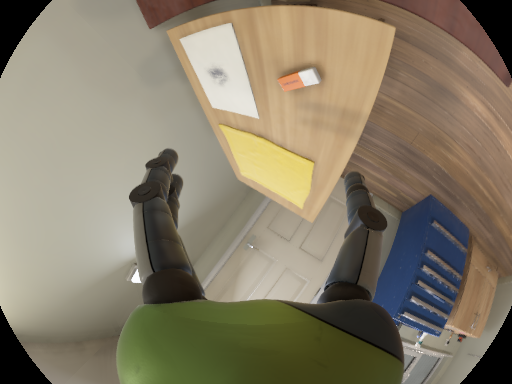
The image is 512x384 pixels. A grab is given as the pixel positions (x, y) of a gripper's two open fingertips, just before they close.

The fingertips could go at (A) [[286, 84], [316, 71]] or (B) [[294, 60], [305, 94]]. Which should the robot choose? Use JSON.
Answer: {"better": "B", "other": "too_narrow"}

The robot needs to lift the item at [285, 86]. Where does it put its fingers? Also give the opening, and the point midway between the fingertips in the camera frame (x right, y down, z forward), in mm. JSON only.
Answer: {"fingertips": [[291, 64], [306, 91]], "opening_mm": 45, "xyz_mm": [60, -156, 189]}

